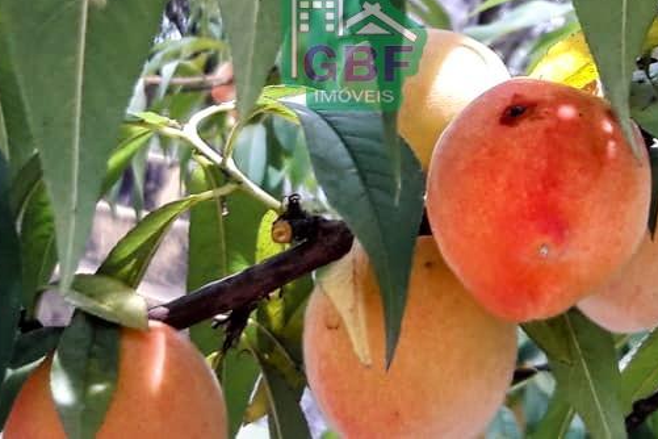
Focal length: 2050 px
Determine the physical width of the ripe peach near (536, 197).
6 cm.
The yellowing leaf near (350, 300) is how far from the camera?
55 cm.
